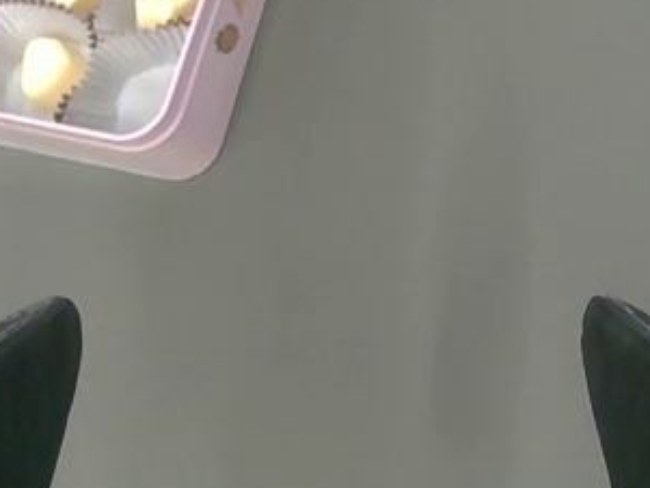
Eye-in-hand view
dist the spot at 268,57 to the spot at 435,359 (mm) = 155
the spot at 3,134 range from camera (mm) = 378
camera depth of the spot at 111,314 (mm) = 374
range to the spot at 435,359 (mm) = 336
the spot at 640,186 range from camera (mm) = 331
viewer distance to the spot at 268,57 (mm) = 383
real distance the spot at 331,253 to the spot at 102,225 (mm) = 108
